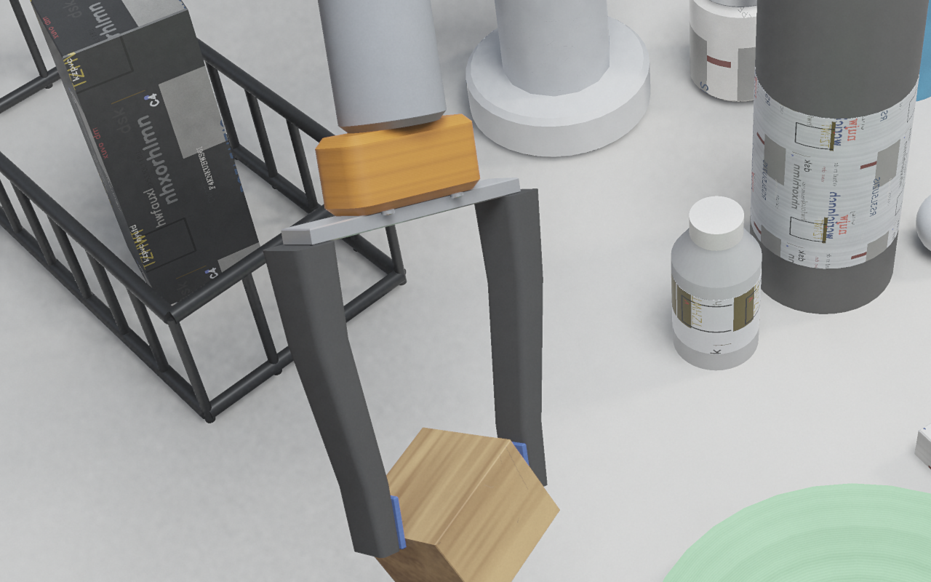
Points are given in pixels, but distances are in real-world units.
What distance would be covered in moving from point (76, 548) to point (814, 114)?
47.5 centimetres

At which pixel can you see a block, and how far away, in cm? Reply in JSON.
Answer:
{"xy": [465, 509], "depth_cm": 55.0}

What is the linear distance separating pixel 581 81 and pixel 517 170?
7.4cm

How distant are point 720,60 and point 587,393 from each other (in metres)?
0.274

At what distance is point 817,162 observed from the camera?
2.704ft

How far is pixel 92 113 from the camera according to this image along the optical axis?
0.859m

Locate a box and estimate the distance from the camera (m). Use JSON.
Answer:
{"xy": [153, 135], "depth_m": 0.889}

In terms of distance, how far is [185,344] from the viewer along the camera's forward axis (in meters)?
0.857

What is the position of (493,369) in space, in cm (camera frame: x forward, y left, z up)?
(60.3, -1.1, -3.1)

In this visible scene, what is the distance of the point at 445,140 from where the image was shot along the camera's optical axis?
1.822 feet

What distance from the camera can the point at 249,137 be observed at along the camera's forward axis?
1.086 meters

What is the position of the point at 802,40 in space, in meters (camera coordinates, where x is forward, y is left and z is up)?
(0.771, -0.172, 0.128)

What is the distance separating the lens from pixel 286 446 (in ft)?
2.918

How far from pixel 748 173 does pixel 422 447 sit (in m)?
0.479

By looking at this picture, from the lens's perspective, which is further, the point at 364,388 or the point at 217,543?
the point at 364,388

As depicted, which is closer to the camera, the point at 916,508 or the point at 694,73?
the point at 916,508

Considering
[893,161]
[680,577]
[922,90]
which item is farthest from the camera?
[922,90]

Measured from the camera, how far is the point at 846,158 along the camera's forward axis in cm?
81.9

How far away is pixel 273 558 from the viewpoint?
837 millimetres
